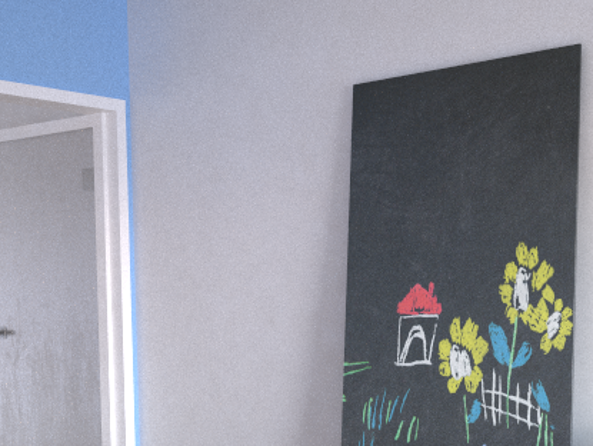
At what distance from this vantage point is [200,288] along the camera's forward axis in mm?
5497

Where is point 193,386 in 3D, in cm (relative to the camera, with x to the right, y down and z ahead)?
(-45, 72, 550)

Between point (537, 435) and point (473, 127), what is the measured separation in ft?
3.69

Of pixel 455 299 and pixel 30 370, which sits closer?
pixel 455 299

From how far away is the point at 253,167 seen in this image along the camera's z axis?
17.5 feet

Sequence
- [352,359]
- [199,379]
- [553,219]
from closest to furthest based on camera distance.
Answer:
[553,219]
[352,359]
[199,379]

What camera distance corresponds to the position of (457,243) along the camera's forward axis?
4565 mm

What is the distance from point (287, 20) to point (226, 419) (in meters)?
1.68

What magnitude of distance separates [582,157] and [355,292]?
100 centimetres

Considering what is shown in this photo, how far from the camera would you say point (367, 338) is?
476 cm

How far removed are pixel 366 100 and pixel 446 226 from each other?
64cm

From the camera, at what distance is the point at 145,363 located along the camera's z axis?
5.70m

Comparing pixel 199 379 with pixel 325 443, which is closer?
pixel 325 443

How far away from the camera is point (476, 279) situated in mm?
4494

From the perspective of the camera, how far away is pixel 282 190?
17.2ft

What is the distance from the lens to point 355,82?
5.02 metres

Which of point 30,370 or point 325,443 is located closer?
point 325,443

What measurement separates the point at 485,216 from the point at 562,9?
750 mm

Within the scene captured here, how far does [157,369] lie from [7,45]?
5.05 feet

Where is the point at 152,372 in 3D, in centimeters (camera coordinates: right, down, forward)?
(-65, 67, 567)

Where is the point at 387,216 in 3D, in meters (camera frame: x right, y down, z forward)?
(0.34, -0.02, 4.78)

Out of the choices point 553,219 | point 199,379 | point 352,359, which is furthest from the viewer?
point 199,379

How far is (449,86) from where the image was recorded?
15.4 ft
